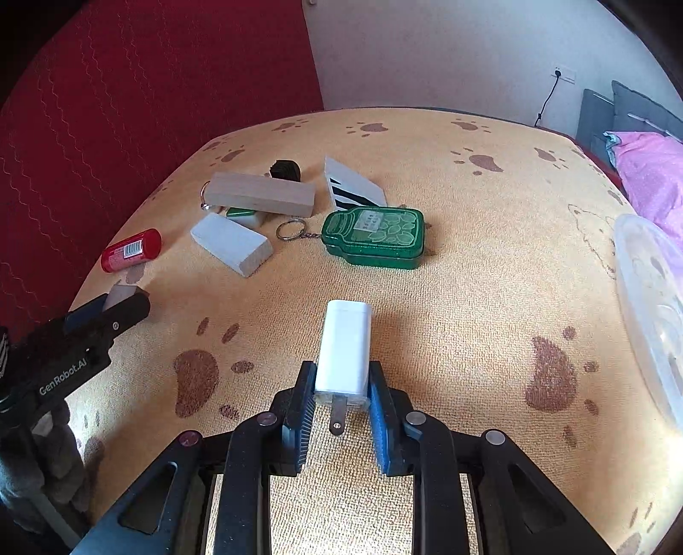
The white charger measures 2.1 centimeters across.
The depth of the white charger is 10.9 centimeters.
